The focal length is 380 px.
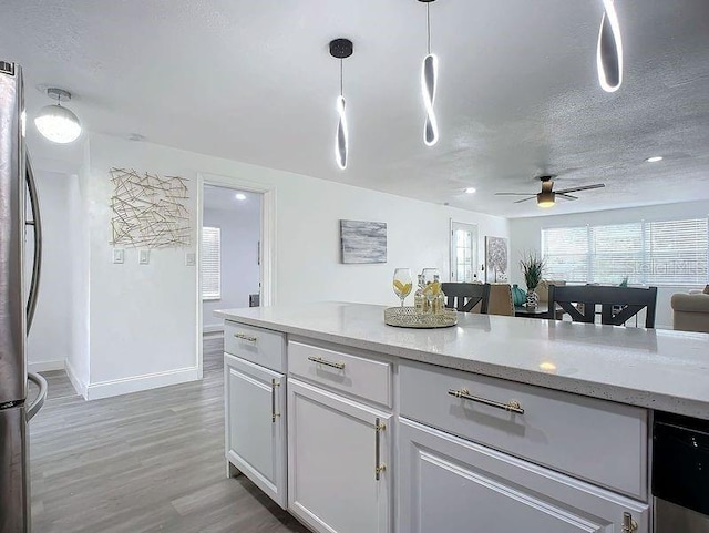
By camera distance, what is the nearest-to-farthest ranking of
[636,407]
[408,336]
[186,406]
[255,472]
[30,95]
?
[636,407] → [408,336] → [255,472] → [30,95] → [186,406]

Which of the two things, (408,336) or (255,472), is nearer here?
(408,336)

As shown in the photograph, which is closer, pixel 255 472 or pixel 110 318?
pixel 255 472

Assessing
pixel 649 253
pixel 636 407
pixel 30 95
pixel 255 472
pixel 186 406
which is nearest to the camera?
pixel 636 407

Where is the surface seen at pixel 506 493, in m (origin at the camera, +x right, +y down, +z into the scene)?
(0.37, 0.55, 0.92)

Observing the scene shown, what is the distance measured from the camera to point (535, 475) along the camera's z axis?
865 mm

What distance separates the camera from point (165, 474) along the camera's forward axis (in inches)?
81.1

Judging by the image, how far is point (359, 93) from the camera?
249cm

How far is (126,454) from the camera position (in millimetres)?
2289

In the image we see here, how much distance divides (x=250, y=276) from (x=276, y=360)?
6.08 m

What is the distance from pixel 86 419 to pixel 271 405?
2059 millimetres

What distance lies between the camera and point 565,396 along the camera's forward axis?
2.69 feet

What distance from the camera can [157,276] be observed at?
11.6ft

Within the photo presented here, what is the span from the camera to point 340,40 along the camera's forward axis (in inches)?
74.2

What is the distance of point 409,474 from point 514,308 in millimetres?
3158

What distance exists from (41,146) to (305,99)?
2.76 metres

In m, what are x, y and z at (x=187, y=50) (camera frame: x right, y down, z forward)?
(-0.86, -1.12, 1.99)

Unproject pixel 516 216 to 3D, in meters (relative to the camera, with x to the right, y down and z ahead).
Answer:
(3.70, -1.14, 8.73)

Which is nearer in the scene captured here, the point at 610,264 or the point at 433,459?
the point at 433,459

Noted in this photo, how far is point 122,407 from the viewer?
3.05m

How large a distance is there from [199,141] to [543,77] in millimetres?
2750

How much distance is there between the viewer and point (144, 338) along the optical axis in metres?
3.46

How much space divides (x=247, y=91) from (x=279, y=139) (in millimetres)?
920
